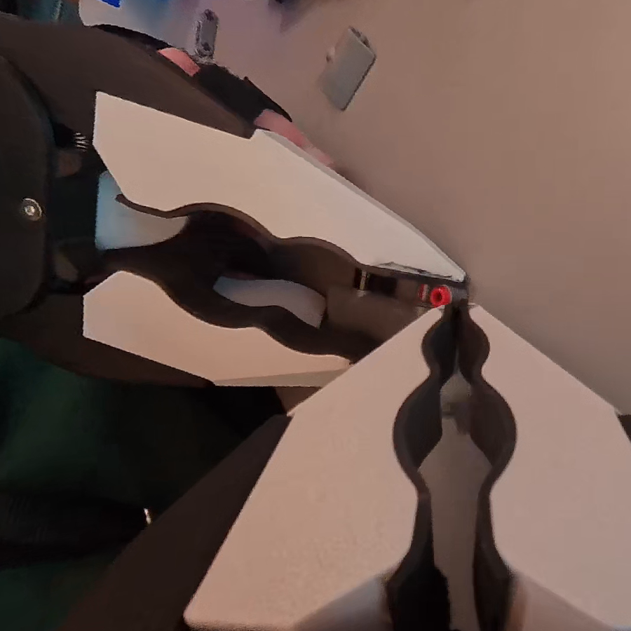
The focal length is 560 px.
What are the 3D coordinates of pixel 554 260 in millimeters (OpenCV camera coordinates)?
(60, -14, 132)

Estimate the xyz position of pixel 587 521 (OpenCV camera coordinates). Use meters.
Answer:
(0.036, 0.028, 0.067)

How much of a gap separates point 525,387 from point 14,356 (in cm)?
20.5

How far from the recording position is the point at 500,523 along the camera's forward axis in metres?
0.070

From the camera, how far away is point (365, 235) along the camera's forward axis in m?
0.152

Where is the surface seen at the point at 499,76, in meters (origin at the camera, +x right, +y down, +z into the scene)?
(0.053, -0.067, 0.156)

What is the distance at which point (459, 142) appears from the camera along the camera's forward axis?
16.8 cm

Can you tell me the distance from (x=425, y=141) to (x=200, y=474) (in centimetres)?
14.6

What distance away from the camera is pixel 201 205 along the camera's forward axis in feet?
0.535

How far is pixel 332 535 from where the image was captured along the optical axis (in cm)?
7.3

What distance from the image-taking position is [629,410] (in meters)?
0.109

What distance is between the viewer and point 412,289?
170 millimetres

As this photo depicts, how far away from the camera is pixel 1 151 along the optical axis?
6.89 inches

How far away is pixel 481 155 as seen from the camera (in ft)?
0.522
